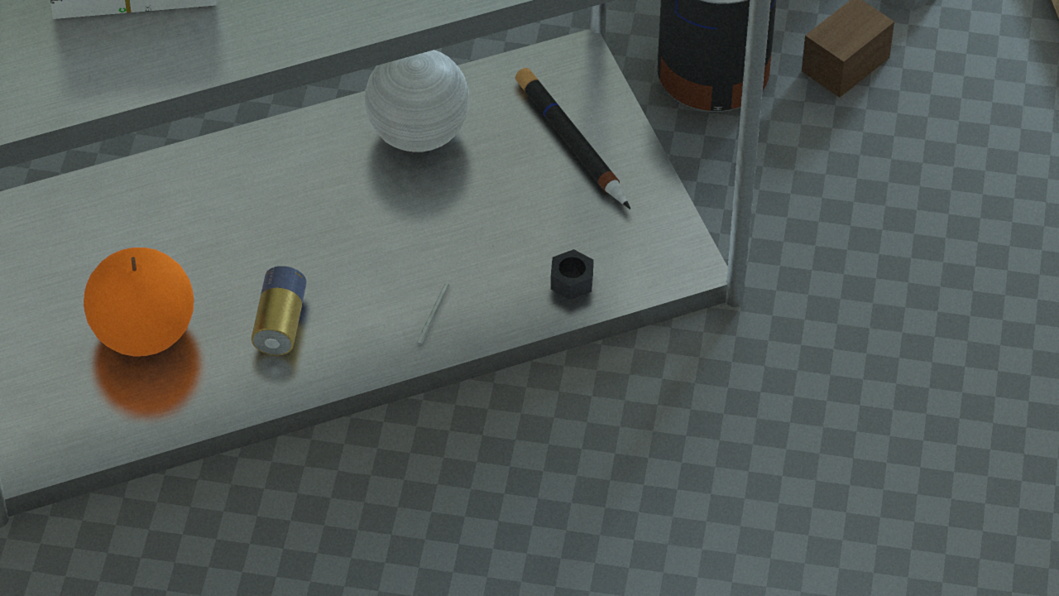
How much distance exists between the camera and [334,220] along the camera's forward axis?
2.106 meters

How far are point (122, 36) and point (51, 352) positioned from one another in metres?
0.309

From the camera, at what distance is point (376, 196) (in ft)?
6.950

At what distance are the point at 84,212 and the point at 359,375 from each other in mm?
219

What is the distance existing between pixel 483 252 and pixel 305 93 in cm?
19.2

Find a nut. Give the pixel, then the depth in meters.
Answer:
(572,265), 2.077 meters

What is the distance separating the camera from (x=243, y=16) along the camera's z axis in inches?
70.97

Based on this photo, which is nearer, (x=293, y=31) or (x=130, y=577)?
(x=293, y=31)

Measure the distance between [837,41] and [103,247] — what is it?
49.5 cm

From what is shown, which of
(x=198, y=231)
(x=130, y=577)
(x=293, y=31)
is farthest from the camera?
(x=198, y=231)

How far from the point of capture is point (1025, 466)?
2.011m

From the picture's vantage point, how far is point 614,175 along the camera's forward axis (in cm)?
211.8

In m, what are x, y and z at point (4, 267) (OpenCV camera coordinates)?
(-0.326, -0.019, 2.080)

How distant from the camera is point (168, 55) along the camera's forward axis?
5.855 ft

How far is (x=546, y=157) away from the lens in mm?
2140

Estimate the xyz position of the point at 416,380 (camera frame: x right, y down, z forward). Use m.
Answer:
(-0.068, 0.050, 2.031)

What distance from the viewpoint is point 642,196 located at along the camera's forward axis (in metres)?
2.120
